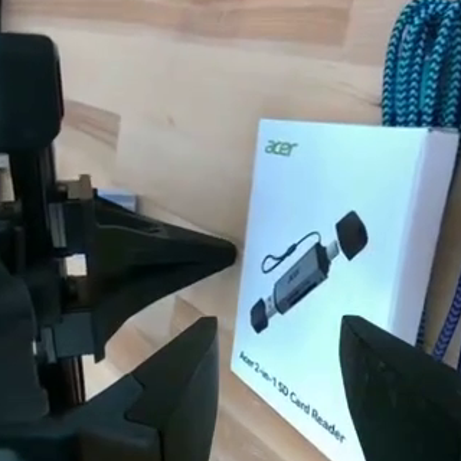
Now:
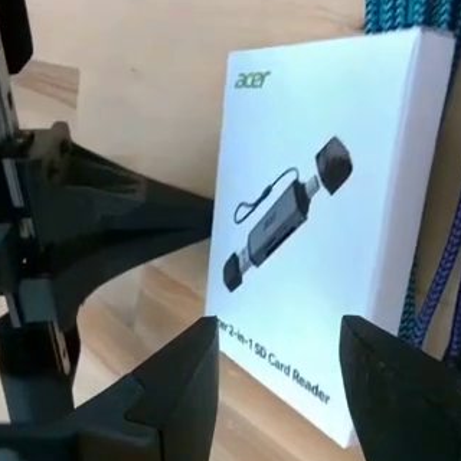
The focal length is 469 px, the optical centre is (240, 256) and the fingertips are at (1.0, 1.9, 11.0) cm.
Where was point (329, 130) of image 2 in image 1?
[347, 204]
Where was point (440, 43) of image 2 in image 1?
[445, 140]
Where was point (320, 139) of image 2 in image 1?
[340, 210]
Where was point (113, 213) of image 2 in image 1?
[141, 250]
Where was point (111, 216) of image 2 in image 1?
[139, 253]
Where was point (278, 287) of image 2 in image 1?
[301, 336]
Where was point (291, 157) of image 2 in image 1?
[314, 222]
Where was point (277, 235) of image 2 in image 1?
[300, 288]
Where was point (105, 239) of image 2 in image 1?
[133, 275]
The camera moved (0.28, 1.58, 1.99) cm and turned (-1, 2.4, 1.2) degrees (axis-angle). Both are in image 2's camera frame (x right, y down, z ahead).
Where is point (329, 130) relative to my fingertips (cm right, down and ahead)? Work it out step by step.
Match in image 1: (347, 204)
Lens distortion: small
Without the rotation = (347, 204) rotated by (1, -2.4, -1.2) degrees = (326, 194)
Disparity in y = 194 - 130 = 64 px
Pixels from centre = 194 - 256 = -62 px
Depth = (focal length · move down - pixels from centre · move ahead) / disparity = (469 · 1.58 - (-62) · 1.99) / 64 = (741.02 - (-123.38)) / 64 = 864.4 / 64 = 13.5 cm
Right of the camera = (x - centre x) · depth / focal length = (329 - 240) · 13.5 / 469 = 2.6 cm
Down from the camera = (y - centre y) · depth / focal length = (130 - 256) · 13.5 / 469 = -3.6 cm
From the fingertips = (right, down, depth) - fingertips = (2.6, -3.6, 13.5) - (1.0, 1.9, 11.0) = (1.6, -5.5, 2.5) cm
Between the fingers? no
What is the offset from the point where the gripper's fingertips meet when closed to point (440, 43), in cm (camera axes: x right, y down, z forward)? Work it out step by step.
Match in image 1: (445, 140)
Lens distortion: small
Without the rotation = (445, 140) rotated by (1, -2.4, -1.2) degrees = (420, 129)
Disparity in y = 129 - 43 = 86 px
Pixels from centre = 129 - 256 = -127 px
Depth = (focal length · move down - pixels from centre · move ahead) / disparity = (469 · 1.58 - (-127) · 1.99) / 86 = (741.02 - (-252.73)) / 86 = 993.75 / 86 = 11.6 cm
Right of the camera = (x - centre x) · depth / focal length = (440 - 240) · 11.6 / 469 = 4.9 cm
Down from the camera = (y - centre y) · depth / focal length = (43 - 256) · 11.6 / 469 = -5.3 cm
From the fingertips = (right, down, depth) - fingertips = (4.9, -5.3, 11.6) - (1.0, 1.9, 11.0) = (3.9, -7.2, 0.6) cm
Between the fingers? no
